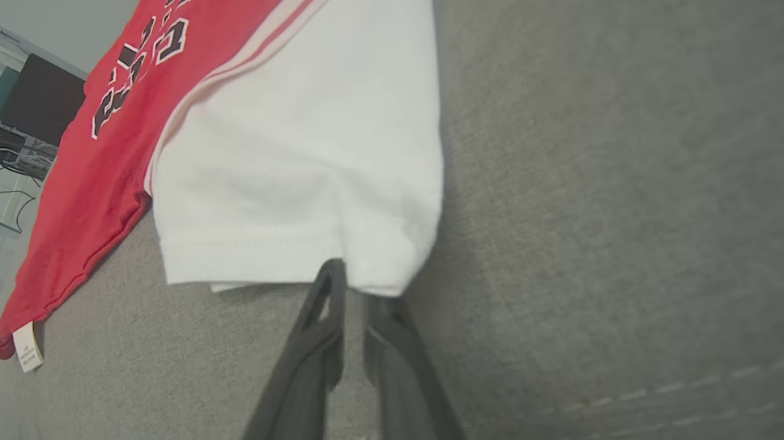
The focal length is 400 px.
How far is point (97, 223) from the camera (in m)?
0.237
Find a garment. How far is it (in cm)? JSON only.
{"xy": [296, 177], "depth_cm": 11.9}
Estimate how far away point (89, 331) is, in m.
0.227
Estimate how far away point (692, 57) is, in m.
0.070
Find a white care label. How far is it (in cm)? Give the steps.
Pixel: (27, 349)
Edge pixels: (21, 327), (33, 369)
Size in the image = √((33 − 21)² + (369 − 327)²) = 44 px
Actual size ≈ 3.3 cm
Distance from the camera = focal length × actual size ÷ size in the image = 400 × 3.3 ÷ 44 = 30.0 cm
